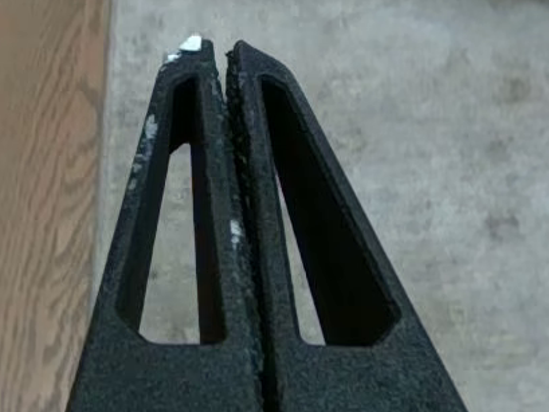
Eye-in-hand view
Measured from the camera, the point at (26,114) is 1.013 m away.
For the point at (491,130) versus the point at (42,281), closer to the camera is the point at (42,281).
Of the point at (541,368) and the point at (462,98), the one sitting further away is the point at (462,98).
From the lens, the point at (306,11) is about 1.179 m away.
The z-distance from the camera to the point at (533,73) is 1.135 m.
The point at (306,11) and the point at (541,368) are 0.554 m apart.
